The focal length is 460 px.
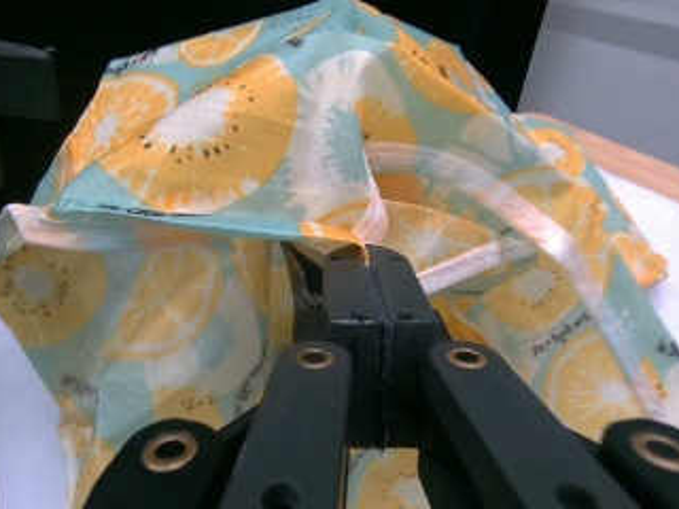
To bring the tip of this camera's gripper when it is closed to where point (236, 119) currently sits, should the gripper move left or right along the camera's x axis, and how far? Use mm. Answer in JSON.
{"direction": "left", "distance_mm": 30}

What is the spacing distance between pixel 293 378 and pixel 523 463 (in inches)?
1.19

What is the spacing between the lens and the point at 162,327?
0.139 m

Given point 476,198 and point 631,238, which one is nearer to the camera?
point 476,198

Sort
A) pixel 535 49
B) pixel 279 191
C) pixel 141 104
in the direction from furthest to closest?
1. pixel 535 49
2. pixel 141 104
3. pixel 279 191

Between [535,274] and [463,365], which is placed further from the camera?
[535,274]

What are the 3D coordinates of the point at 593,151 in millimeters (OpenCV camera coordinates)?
(263, -107, 487)

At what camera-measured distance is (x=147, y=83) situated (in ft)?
0.516

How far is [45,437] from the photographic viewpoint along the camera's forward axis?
0.752ft

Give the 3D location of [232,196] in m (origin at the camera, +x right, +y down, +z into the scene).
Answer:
(-0.027, -0.014, 0.113)

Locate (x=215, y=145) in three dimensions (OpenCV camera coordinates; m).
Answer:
(-0.030, -0.027, 0.111)

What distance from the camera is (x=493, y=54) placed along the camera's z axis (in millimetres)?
1367

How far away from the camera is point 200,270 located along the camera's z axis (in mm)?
130

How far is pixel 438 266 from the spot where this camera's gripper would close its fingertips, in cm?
3.7

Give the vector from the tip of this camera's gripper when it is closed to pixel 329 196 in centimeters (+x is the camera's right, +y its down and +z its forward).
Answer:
(-0.7, -2.1, 0.6)

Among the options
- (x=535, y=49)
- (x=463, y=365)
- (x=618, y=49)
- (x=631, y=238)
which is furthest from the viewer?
(x=535, y=49)

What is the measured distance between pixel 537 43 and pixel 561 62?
0.331ft

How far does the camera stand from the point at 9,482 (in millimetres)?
212

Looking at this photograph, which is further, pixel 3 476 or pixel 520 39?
pixel 520 39

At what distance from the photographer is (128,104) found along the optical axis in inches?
5.98

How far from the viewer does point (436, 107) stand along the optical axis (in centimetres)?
14.8

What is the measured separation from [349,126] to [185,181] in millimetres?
46

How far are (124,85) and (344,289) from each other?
4.81 inches

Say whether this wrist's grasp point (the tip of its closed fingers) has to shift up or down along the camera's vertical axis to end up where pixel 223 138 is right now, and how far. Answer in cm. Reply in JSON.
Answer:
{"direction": "up", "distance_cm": 3.5}

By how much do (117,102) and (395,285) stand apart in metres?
0.122

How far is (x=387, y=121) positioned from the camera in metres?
0.145

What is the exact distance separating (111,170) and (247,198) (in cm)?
3.2
